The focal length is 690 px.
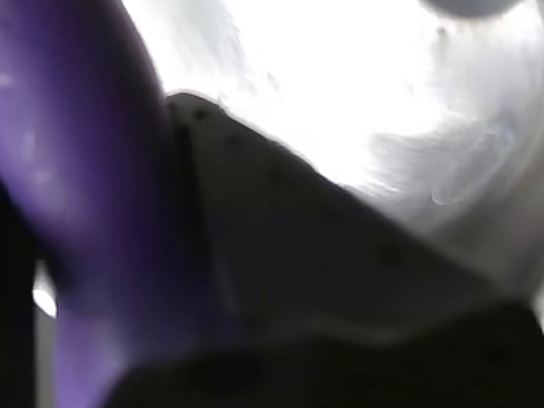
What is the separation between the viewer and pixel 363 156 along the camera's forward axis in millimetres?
268

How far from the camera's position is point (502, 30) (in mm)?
217

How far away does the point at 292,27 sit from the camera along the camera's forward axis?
252 mm

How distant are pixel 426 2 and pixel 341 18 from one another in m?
0.034

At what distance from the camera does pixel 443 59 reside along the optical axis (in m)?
0.234

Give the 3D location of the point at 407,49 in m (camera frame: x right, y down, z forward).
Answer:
(0.050, -0.055, 0.238)

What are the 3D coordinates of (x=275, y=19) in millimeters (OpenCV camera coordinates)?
(2, -70, 253)

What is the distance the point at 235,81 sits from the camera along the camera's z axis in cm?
27.4

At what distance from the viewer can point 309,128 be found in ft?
0.892

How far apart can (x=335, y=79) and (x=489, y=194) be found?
7.4cm

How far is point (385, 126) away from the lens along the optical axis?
0.258 metres

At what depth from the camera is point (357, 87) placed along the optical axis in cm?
25.5

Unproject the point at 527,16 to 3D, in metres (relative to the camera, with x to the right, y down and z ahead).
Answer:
(0.088, -0.063, 0.210)

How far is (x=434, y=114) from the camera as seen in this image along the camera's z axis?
0.810 ft
